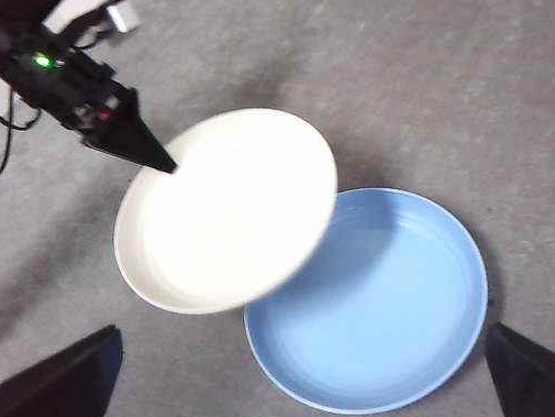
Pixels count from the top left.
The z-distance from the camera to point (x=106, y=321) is 0.499 m.
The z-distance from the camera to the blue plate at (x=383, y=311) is 0.401 m.
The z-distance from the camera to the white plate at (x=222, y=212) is 0.445 m.
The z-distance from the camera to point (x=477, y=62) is 0.523 m.
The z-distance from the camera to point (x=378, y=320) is 0.398 m.
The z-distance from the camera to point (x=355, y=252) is 0.440 m.
